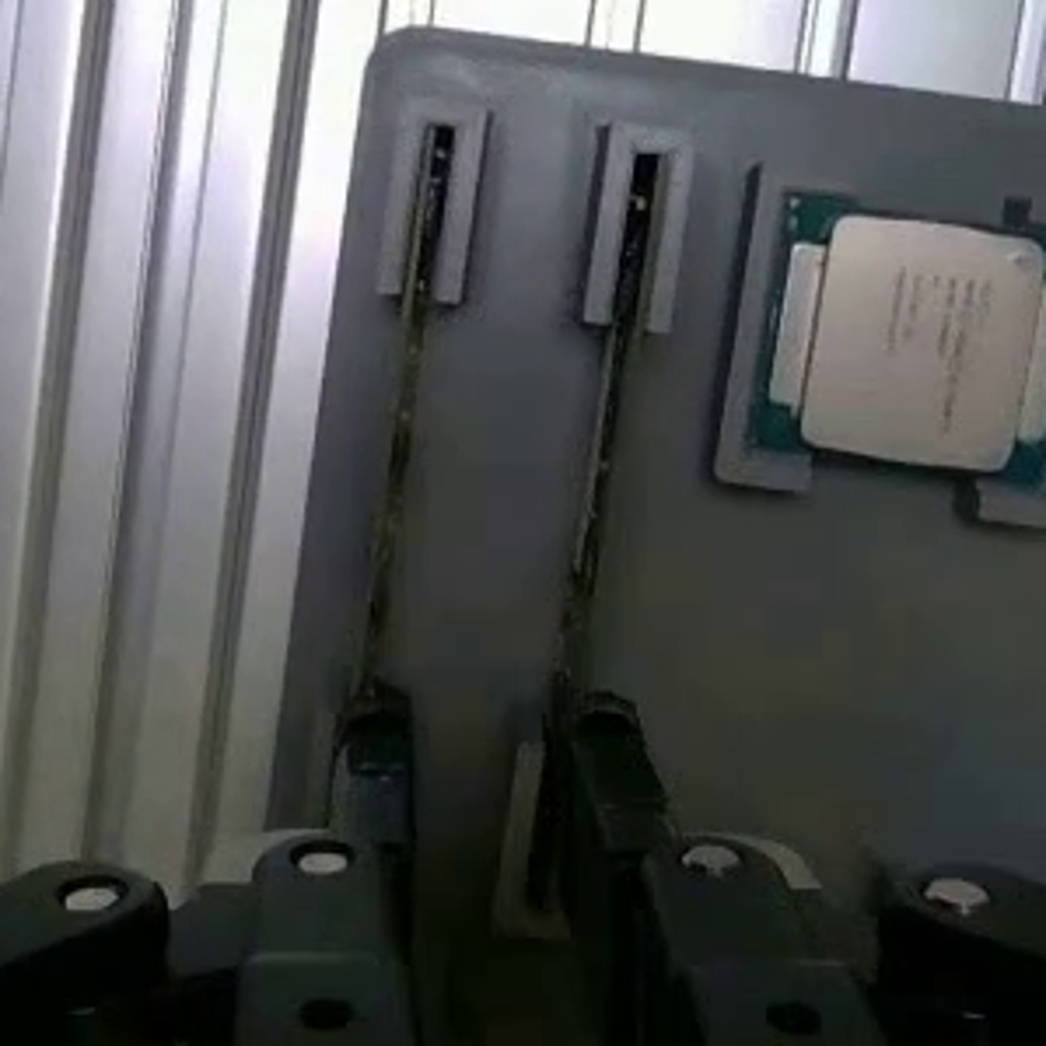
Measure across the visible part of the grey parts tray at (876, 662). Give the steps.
True size ≈ 14.9 cm
Edge pixels: (835, 886), (934, 95)
Size in pixels = √((934 − 835)² + (886 − 95)²) = 797 px
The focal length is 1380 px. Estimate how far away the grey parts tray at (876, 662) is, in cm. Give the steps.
Distance = focal length × true size / size in pixels = 1380 × 14.9 / 797 = 25.8 cm
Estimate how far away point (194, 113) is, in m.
0.27
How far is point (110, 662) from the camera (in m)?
0.28
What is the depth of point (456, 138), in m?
0.24
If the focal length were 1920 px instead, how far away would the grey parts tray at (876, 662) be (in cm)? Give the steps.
Distance = focal length × true size / size in pixels = 1920 × 14.9 / 797 = 35.9 cm
